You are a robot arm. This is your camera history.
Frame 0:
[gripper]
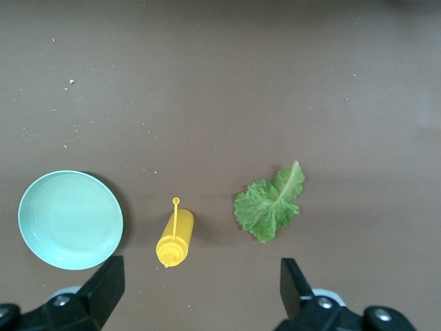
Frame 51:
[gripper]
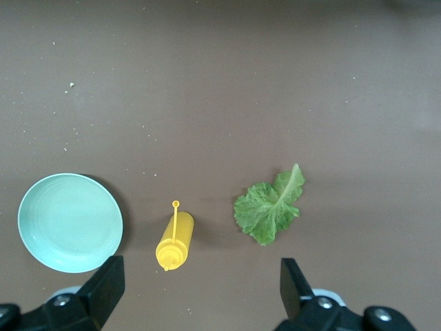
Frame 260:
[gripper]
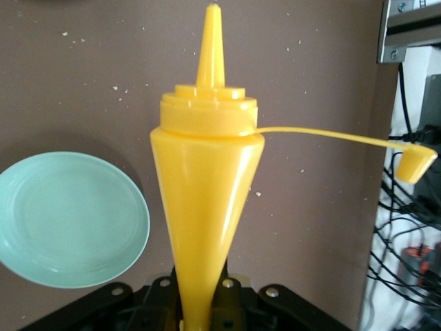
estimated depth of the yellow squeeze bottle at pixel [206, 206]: 0.085 m
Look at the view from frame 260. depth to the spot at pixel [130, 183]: 0.341 m
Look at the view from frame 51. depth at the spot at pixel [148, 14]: 0.481 m
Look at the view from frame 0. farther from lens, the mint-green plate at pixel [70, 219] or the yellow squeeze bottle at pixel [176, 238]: the mint-green plate
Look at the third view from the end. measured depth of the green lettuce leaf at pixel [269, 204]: 0.519 m
